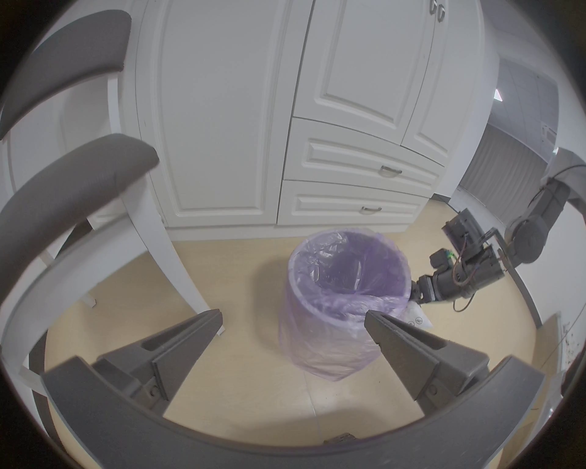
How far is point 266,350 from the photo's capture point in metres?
0.351

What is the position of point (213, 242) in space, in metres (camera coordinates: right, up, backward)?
(-0.310, -0.029, -0.583)

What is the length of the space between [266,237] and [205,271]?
267mm

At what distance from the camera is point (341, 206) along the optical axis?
1.945 feet

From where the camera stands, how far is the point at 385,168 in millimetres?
491

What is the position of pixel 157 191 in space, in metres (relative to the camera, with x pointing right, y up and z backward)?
(-0.416, 0.133, -0.386)

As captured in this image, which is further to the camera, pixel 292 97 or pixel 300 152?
pixel 300 152

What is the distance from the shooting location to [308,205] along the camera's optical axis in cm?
55.8

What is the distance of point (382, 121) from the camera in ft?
1.250

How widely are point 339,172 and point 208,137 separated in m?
0.400

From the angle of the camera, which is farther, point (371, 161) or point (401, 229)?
point (401, 229)

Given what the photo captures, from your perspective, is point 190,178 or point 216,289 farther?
point 216,289

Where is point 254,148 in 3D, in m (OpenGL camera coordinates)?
(-0.101, 0.230, -0.384)

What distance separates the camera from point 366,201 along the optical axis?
601 millimetres

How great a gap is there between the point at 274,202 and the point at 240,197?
11.4cm

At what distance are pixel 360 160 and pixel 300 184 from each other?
0.218m

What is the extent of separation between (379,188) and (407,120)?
272mm

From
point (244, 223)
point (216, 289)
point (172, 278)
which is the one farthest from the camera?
point (244, 223)

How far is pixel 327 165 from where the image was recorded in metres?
0.463

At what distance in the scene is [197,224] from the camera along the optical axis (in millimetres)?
509

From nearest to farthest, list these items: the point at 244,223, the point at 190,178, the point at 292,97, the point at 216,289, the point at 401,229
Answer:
1. the point at 292,97
2. the point at 190,178
3. the point at 216,289
4. the point at 244,223
5. the point at 401,229

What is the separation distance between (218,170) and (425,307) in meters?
0.902

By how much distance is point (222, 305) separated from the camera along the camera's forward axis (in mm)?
419
